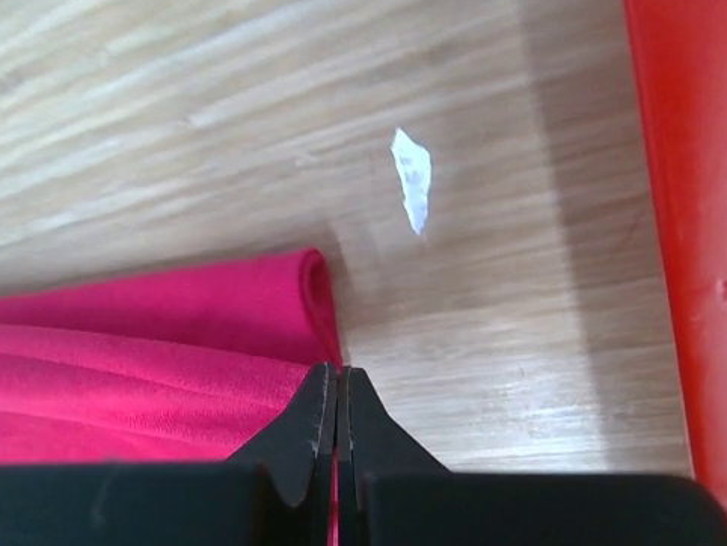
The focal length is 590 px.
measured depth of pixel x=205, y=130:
190 mm.
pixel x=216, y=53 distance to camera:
182 mm.
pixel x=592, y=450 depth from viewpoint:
175 mm.
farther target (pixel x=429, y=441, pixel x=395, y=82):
Pixel x=429, y=441.
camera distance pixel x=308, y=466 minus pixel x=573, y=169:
-78 mm.
